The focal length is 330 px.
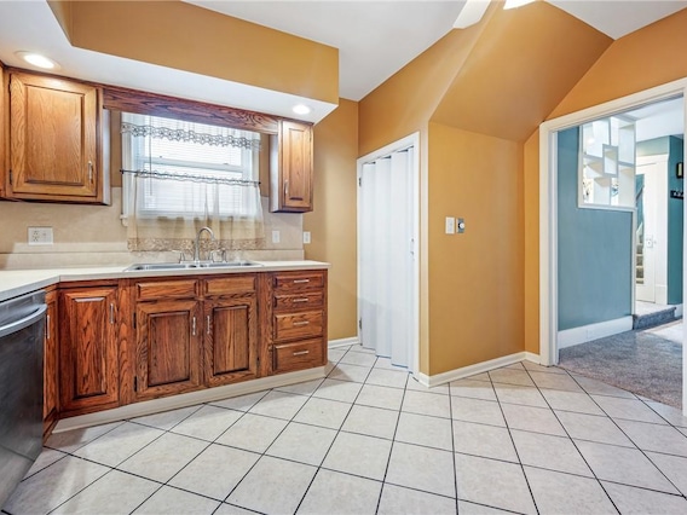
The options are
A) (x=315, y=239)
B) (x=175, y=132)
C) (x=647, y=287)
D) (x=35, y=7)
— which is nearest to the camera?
(x=35, y=7)

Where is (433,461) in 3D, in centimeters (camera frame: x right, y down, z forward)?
(44, 99, 158)

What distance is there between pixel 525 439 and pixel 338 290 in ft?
6.58

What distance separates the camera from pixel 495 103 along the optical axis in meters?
2.52

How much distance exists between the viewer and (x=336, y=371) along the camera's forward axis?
2.71 meters

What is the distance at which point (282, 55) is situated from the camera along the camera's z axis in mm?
2258

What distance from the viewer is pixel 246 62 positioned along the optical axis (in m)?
2.13

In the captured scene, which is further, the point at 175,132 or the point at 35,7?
the point at 175,132

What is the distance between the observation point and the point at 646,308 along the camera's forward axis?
14.5 feet

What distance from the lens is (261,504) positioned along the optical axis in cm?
131

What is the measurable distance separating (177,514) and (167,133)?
92.3 inches

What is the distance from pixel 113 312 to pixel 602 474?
262 cm

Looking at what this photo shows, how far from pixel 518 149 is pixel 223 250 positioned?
2742 mm

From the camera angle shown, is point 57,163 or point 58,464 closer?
point 58,464

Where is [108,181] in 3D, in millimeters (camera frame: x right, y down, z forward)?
(-1605, -517, 2212)

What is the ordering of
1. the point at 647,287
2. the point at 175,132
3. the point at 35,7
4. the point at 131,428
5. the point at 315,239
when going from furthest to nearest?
the point at 647,287, the point at 315,239, the point at 175,132, the point at 131,428, the point at 35,7

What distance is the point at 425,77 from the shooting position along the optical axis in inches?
99.1

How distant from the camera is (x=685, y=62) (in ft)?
6.70

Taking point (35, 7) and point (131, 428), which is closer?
point (35, 7)

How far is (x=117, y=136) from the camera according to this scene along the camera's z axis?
91.2 inches

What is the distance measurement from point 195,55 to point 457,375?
9.51 ft

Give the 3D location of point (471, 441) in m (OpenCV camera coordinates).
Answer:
(0.68, 0.98, 1.74)

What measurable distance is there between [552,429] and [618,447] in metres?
0.29
